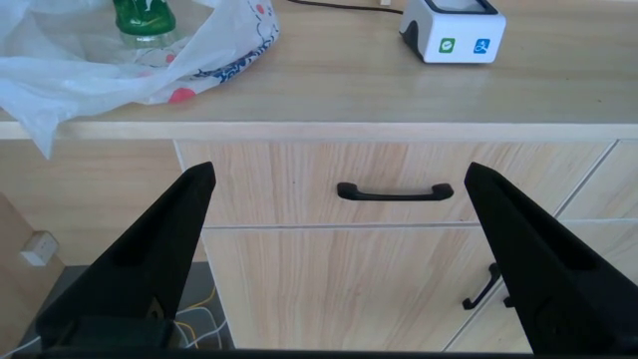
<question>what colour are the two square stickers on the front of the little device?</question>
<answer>One is green and the other is blue.</answer>
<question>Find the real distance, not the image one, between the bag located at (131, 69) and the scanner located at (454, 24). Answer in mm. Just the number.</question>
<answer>354</answer>
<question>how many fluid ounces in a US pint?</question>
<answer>16 US fluid ounces</answer>
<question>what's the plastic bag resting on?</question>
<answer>It's on a light wood-look countertop above some cabinets.</answer>
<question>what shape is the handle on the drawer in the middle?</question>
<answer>It's a long, slim horizontal bar with wider, flared ends.</answer>
